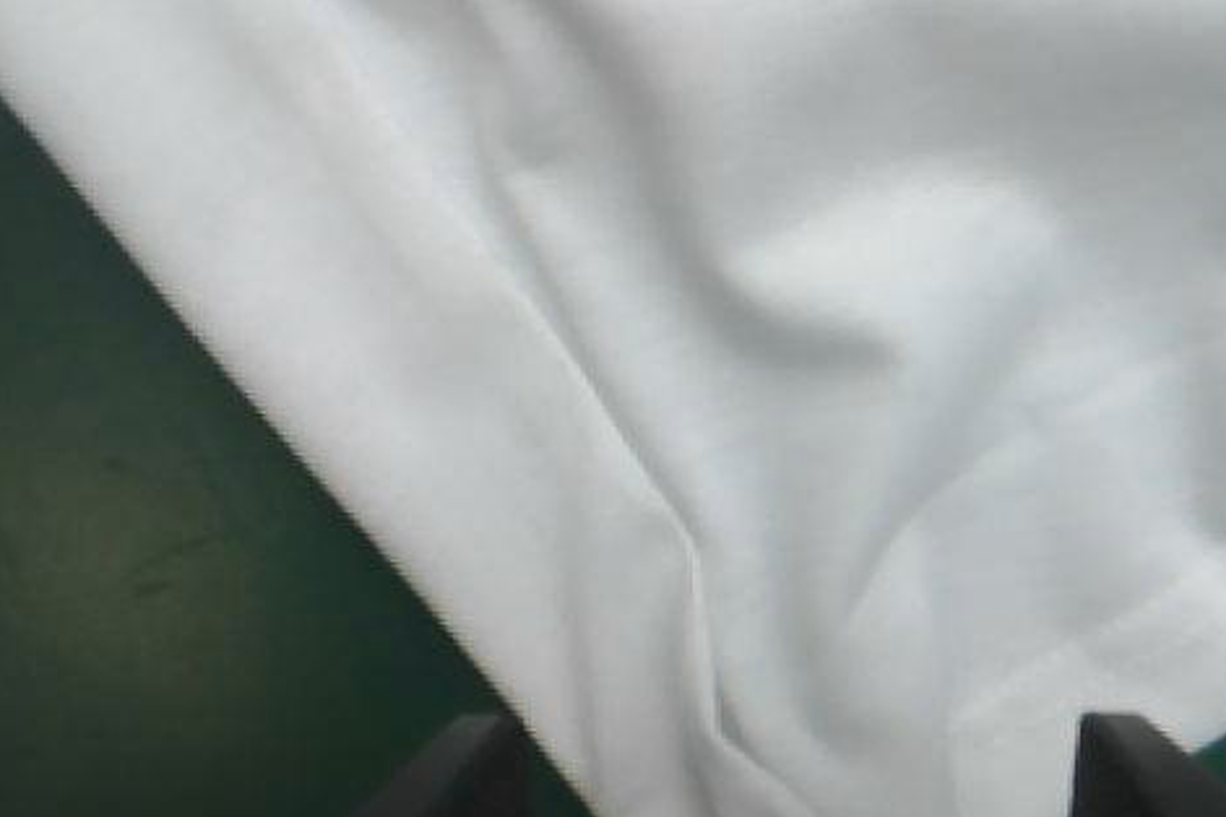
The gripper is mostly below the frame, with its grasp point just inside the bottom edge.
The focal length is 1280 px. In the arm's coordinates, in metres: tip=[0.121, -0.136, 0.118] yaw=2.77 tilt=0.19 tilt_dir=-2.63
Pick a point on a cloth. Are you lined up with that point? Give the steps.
Cloth: pixel (868, 342)
Going straight down, the gripper lands at: (768, 647)
Gap right in the picture: about 0.013 m
Gap up in the picture: about 0.038 m
Picture right, in the arm's axes = (cos(yaw), sin(yaw)) = (cos(2.77), sin(2.77)) = (-0.932, 0.363)
Picture up, in the arm's axes = (-sin(yaw), cos(yaw)) = (-0.363, -0.932)
Move = gap right * picture right + gap up * picture up = 0.013 * (-0.932, 0.363) + 0.038 * (-0.363, -0.932) = (-0.026, -0.031) m
Goal = tip + move = (0.121, -0.136) + (-0.026, -0.031) = (0.095, -0.167) m
Length of the move = sqrt((-0.026)^2 + (-0.031)^2) = 0.040 m
Lined up (within 0.02 m)? 0.040 >= 0.02, so no
